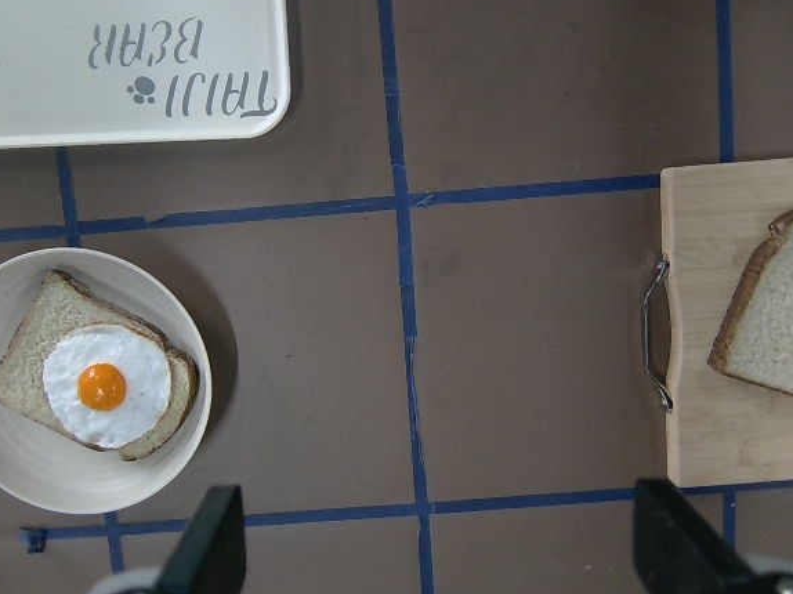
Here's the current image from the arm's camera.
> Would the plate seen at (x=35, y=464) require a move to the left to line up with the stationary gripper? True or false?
false
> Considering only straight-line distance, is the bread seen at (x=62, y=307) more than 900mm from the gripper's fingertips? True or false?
false
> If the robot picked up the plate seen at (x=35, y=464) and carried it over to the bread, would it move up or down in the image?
up
